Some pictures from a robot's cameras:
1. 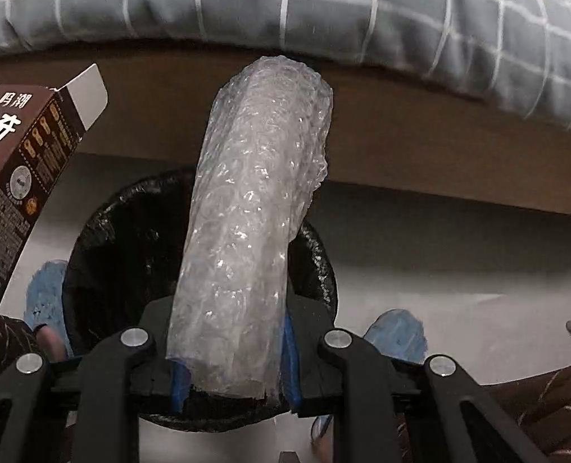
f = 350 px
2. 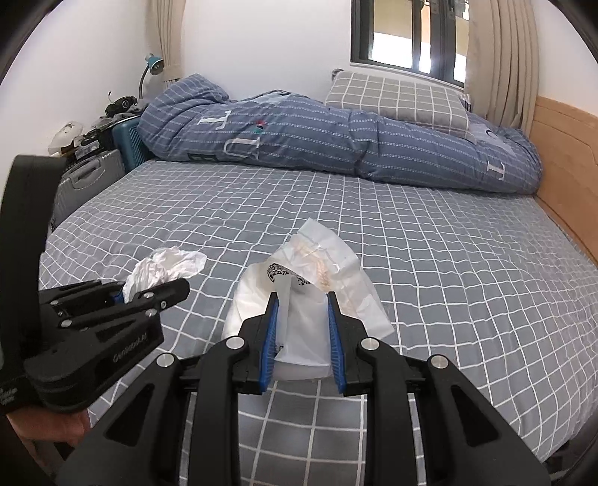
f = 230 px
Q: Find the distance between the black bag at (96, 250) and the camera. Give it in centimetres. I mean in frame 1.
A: 33.6 centimeters
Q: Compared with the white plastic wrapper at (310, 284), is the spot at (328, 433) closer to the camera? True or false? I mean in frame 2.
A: false
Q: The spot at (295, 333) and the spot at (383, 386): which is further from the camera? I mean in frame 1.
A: the spot at (295, 333)
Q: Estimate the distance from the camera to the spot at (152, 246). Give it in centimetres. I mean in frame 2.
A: 40.1 centimeters
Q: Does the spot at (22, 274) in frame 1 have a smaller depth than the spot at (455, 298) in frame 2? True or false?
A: false
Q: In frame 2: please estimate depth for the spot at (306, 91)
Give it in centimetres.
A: 99.3 centimeters
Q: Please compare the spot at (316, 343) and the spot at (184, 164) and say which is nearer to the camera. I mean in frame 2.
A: the spot at (316, 343)
